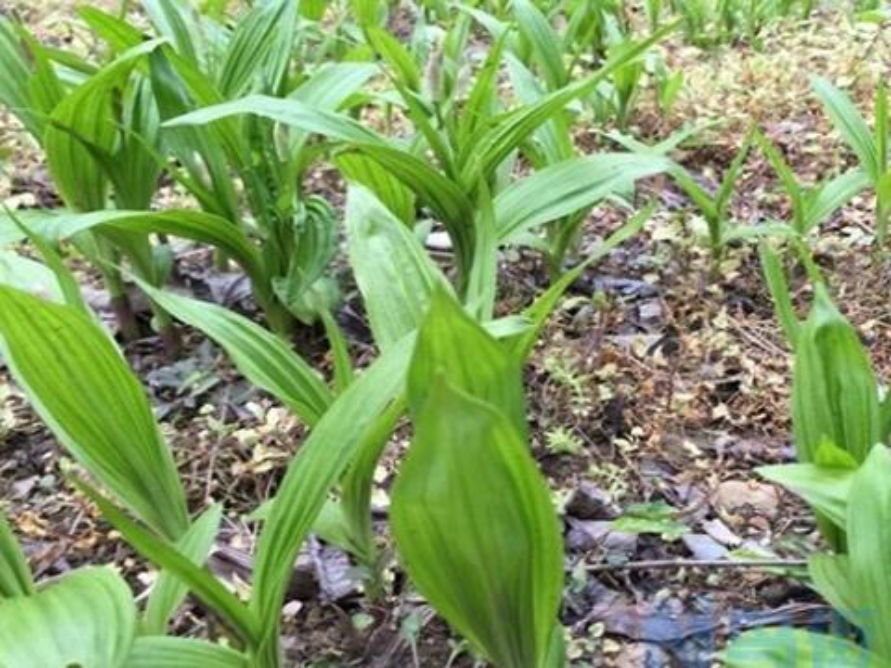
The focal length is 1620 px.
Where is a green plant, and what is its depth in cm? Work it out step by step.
Location: (455, 156)
Edge pixels: (173, 119), (663, 167)
Size in pixels = √((663 − 173)² + (167 − 119)²) = 492 px
Real size ≈ 39.7 cm
Distance = focal length × real size / size in pixels = 1620 × 39.7 / 492 = 130.7 cm
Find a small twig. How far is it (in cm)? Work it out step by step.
Location: (698, 565)
Edge pixels: (585, 568), (806, 561)
Size in pixels = √((806 − 585)² + (568 − 561)²) = 221 px
Real size ≈ 14.6 cm
Distance = focal length × real size / size in pixels = 1620 × 14.6 / 221 = 107.0 cm
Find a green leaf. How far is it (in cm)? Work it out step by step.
Location: (322, 477)
Edge pixels: (251, 607), (407, 336)
Size in pixels = √((407 − 251)² + (607 − 336)²) = 313 px
Real size ≈ 18.3 cm
Distance = focal length × real size / size in pixels = 1620 × 18.3 / 313 = 94.7 cm
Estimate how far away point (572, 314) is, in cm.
143.1
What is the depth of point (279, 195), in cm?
136.1
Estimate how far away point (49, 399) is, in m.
0.980
